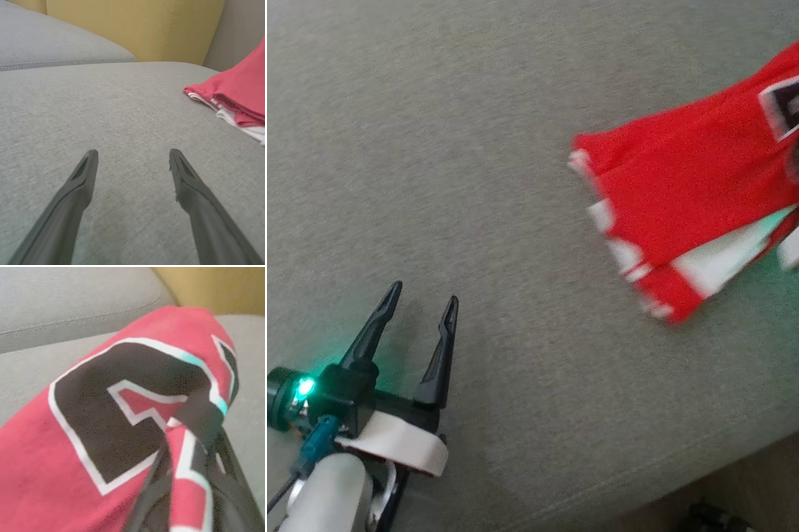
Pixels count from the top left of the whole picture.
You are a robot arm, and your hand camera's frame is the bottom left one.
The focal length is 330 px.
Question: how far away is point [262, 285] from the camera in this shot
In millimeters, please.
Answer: 476 mm

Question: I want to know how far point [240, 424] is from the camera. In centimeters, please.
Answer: 22.7 cm

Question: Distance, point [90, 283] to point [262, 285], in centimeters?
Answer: 28.6 cm

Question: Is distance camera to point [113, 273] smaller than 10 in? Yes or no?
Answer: No

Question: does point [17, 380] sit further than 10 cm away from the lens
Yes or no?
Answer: Yes

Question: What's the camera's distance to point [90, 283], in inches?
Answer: 22.6 in

